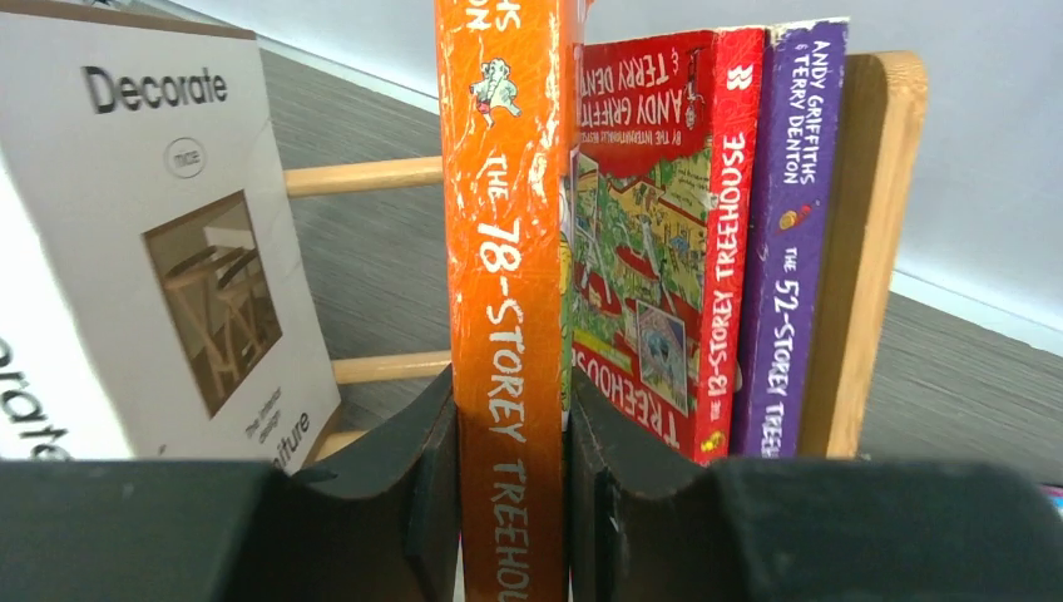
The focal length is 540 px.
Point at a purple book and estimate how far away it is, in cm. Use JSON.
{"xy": [806, 44], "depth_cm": 14.6}
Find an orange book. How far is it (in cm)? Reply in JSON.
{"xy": [507, 40], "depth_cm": 8.7}
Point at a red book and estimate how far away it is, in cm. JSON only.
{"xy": [670, 87], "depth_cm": 17.4}
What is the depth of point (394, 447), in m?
0.086
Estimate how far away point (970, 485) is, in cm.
3.3
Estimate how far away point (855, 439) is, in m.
0.200
